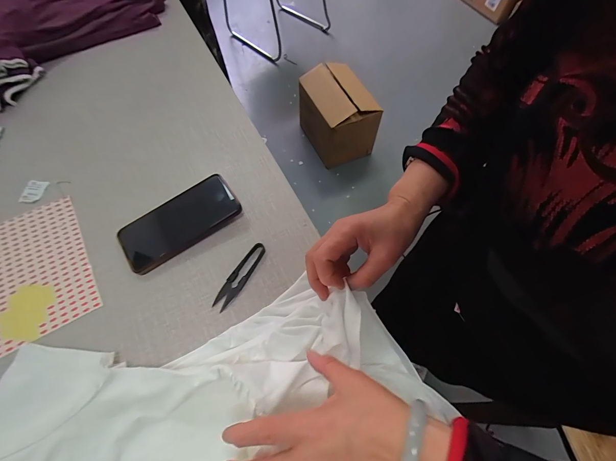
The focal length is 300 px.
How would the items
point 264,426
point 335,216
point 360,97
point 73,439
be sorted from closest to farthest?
point 264,426
point 73,439
point 335,216
point 360,97

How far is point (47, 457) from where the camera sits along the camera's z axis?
29.8cm

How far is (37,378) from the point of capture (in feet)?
1.09

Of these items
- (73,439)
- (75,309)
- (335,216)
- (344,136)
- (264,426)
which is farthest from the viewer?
(335,216)

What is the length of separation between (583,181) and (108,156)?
57.8 centimetres

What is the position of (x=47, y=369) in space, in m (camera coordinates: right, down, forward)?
(-0.290, 0.155, 0.337)

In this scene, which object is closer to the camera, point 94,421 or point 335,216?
point 94,421

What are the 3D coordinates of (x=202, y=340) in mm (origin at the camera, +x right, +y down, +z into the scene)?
(-126, 132, 362)

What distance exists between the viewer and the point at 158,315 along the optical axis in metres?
0.38

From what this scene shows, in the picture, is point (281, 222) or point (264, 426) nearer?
point (264, 426)

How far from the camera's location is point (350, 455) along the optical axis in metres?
0.22

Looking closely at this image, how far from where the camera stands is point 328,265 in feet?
0.97

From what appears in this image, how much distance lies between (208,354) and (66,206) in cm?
32.7

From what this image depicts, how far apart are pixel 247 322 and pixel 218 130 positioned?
1.112 ft

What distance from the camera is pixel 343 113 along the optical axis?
5.535 ft

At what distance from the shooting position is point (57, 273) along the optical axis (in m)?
0.40

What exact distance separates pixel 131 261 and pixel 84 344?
0.11 metres

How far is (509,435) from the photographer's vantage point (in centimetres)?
66.7

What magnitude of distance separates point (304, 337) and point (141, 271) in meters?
0.23

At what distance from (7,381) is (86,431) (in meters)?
0.12

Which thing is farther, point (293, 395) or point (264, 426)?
point (293, 395)

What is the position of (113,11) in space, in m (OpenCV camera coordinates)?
(-0.432, -0.485, 0.668)

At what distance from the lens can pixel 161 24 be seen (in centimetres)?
70.2
